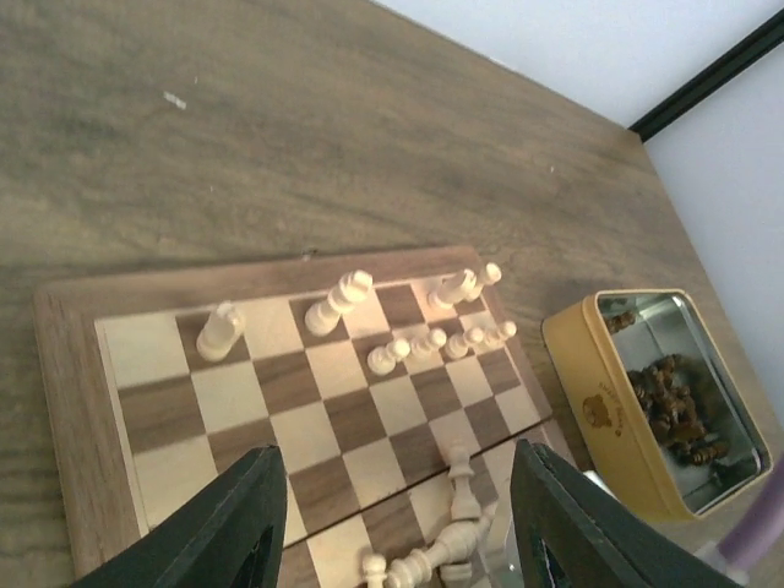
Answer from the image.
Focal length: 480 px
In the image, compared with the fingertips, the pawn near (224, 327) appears higher.
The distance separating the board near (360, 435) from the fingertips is 169 mm.
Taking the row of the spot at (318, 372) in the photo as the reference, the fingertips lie below it.
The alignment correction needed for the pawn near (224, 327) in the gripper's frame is 77 mm to the left and 29 mm down.
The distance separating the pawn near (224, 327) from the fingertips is 141 mm.
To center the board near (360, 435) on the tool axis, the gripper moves 20 mm to the left and 104 mm down.
